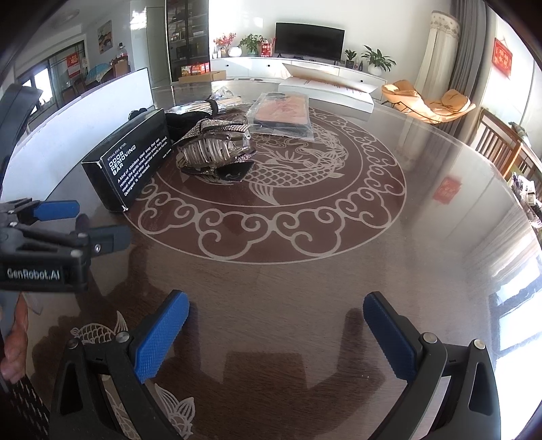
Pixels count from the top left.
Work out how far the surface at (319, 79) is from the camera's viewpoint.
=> Roughly 39.4 cm.
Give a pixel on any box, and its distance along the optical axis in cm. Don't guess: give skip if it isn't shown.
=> (130, 166), 14.8 cm
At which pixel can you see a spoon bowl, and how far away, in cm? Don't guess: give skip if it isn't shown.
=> skip
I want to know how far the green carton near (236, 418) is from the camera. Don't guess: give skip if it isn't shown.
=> skip
